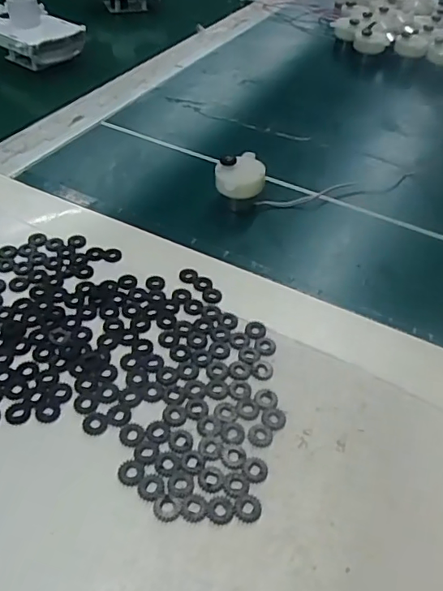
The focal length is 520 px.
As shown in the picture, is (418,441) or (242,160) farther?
(242,160)

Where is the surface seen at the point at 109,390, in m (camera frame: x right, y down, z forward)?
(-0.051, 0.043, 0.238)

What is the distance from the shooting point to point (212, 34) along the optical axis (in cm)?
55.6

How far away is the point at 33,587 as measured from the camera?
0.597ft

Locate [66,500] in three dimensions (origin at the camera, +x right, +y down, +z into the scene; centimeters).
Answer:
(-6.0, 7.9, 20.3)

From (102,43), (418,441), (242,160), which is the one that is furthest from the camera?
(102,43)

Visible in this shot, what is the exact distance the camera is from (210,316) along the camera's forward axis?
0.273 metres

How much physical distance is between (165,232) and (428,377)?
17.0 centimetres

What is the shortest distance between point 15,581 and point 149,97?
0.374m

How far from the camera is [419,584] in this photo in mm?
190

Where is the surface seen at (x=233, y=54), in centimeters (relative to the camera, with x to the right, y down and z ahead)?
(1.2, -24.5, 51.8)

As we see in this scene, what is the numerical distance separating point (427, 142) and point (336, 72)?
0.153 metres

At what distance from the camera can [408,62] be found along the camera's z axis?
50.8 centimetres

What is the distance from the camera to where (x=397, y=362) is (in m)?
0.261

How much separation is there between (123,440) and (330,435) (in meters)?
0.090

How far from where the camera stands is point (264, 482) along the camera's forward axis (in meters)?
0.214

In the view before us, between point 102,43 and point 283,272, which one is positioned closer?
point 283,272

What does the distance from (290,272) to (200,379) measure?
95 mm

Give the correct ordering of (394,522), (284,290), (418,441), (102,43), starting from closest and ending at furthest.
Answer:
(394,522)
(418,441)
(284,290)
(102,43)

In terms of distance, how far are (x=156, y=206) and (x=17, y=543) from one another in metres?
0.214

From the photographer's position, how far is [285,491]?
0.212 meters

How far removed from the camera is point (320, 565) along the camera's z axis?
0.632 ft

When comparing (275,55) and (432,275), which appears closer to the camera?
(432,275)
